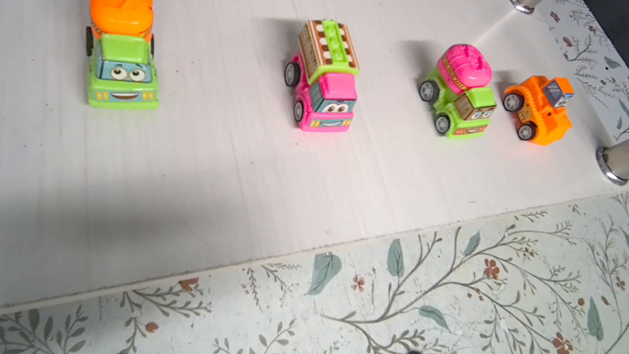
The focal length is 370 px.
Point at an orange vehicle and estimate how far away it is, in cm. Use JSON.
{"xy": [538, 98], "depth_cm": 25.7}
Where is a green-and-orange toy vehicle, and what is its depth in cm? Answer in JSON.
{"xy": [120, 41], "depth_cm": 15.4}
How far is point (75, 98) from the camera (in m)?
0.170
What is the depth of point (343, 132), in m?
0.215
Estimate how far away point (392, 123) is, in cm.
23.0
